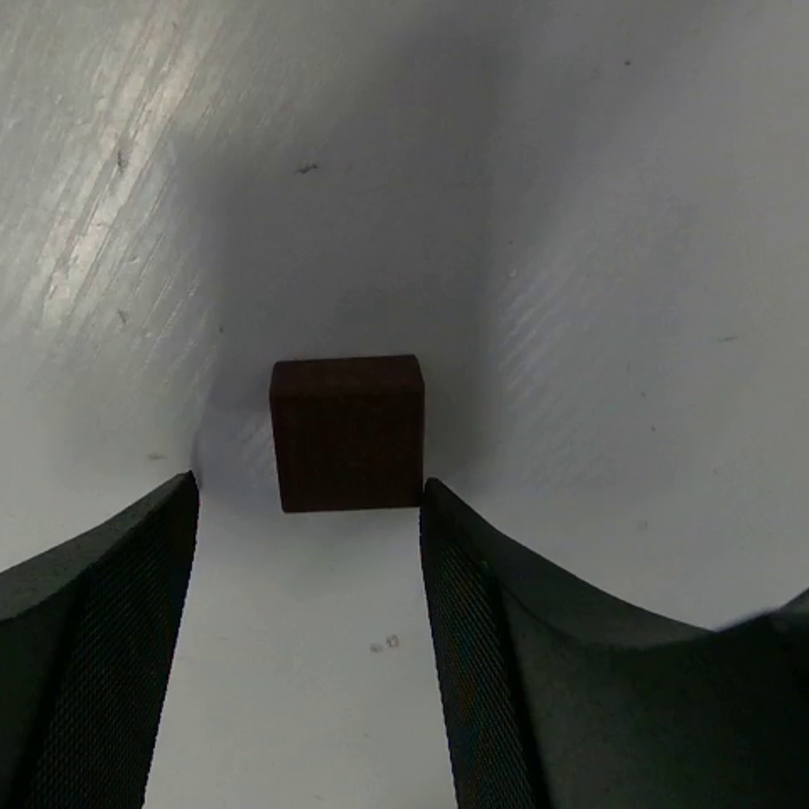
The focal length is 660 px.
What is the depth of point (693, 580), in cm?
17.0
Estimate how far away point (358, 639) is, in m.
0.18
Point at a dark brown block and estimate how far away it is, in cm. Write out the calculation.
Location: (348, 430)
Edge pixels: (345, 357), (352, 510)
Span in pixels = √((352 - 345)² + (510 - 357)²) = 153 px
True span ≈ 3.2 cm
Distance = focal length · true span / span in pixels = 660 · 3.2 / 153 = 13.8 cm
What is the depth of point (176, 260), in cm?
12.6
